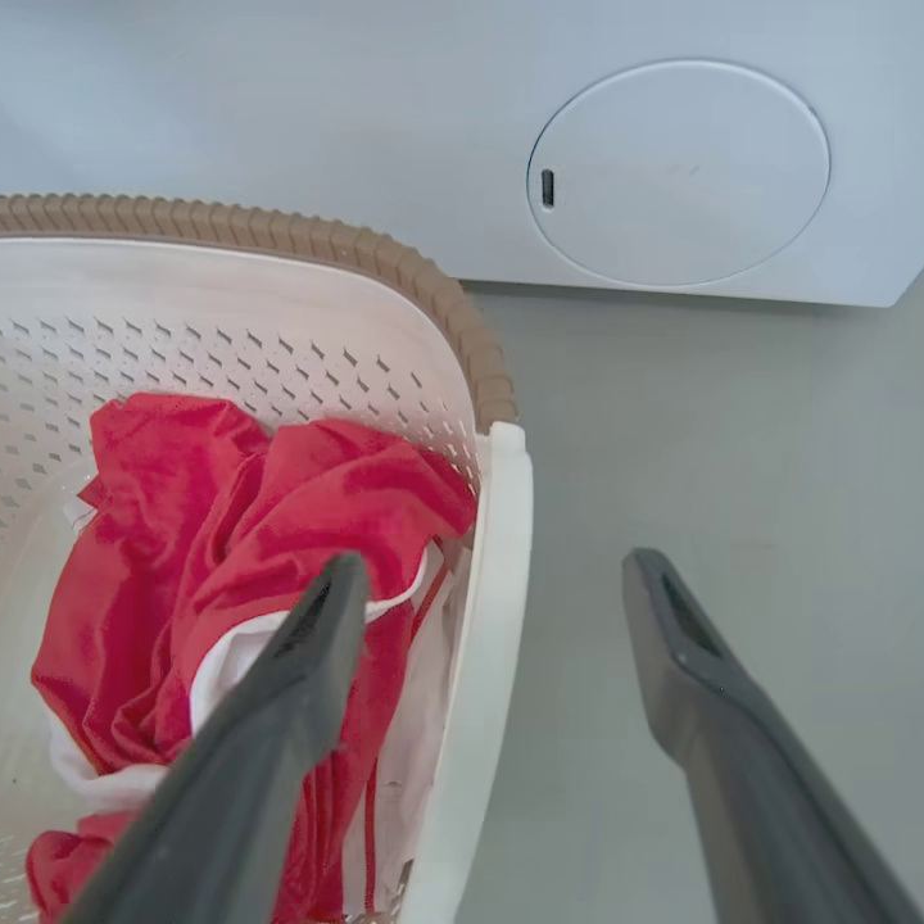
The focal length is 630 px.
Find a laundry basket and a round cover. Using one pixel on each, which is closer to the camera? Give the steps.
Laundry basket: at (111, 216), depth ~ 18.7 cm
Round cover: at (676, 173), depth ~ 22.7 cm
Comparison: 18.7 < 22.7
Closer: laundry basket
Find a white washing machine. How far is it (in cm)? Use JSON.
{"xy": [176, 89], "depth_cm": 22.8}
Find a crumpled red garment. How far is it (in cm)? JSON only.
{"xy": [203, 539], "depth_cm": 23.6}
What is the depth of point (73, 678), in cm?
23.6
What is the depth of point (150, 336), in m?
0.237
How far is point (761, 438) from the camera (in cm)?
28.4
